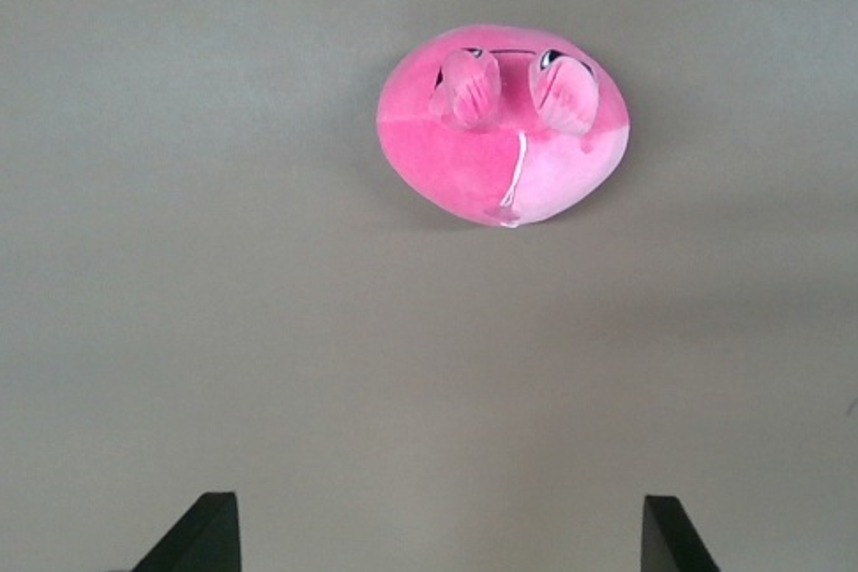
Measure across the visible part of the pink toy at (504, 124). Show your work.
True span ≈ 16.5 cm
Opposite edges: (424, 44), (580, 200)
Apparent span = √((580 - 424)² + (200 - 44)²) = 221 px
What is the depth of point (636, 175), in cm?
60.2
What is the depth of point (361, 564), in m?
0.691
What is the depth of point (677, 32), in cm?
57.6
